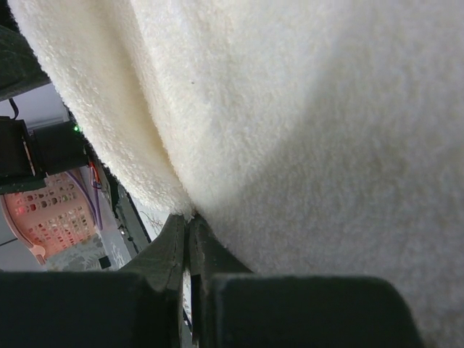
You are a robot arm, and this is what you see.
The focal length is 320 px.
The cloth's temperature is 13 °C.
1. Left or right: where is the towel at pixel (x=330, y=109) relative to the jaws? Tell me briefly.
To center on the towel at pixel (x=330, y=109), the arm must translate right.
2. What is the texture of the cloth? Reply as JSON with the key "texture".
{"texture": "fuzzy"}
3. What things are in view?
White cloth, black gripper fingers, a pinkish-orange basket, black equipment and cables
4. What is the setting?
It looks like an indoor workspace with black equipment and cables in the background.
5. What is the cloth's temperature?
The cloth's temperature is 13 °C.
